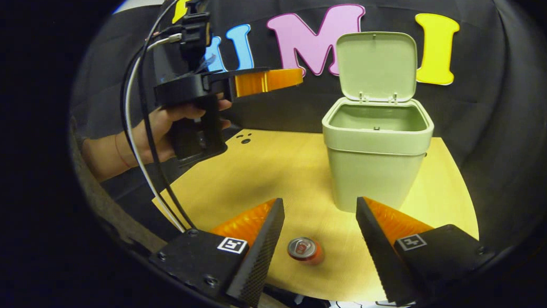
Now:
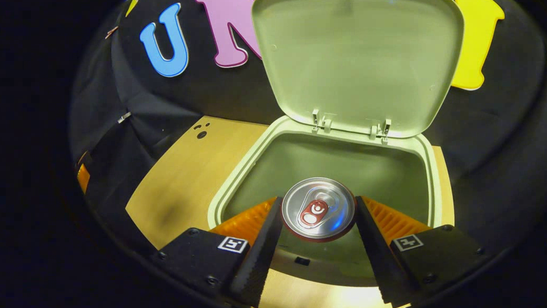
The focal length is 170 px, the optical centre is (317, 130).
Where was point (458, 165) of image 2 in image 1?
[457, 148]
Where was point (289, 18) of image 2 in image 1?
[352, 50]
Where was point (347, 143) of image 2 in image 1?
[377, 112]
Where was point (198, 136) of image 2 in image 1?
[242, 142]
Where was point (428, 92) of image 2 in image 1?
[408, 77]
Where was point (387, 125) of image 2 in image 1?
[395, 94]
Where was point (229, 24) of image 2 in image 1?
[294, 49]
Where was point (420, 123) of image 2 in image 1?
[409, 93]
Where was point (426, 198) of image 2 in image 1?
[419, 114]
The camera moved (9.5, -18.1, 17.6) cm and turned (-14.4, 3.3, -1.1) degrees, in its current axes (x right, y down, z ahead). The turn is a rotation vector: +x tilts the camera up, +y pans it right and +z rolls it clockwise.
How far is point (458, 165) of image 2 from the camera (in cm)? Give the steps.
In image 1: (457, 148)
Lens distortion: too large to triangulate
Depth ~ 47.8 cm
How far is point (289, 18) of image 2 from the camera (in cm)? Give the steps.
In image 1: (352, 50)
Lens distortion: too large to triangulate
Depth ~ 12.1 cm
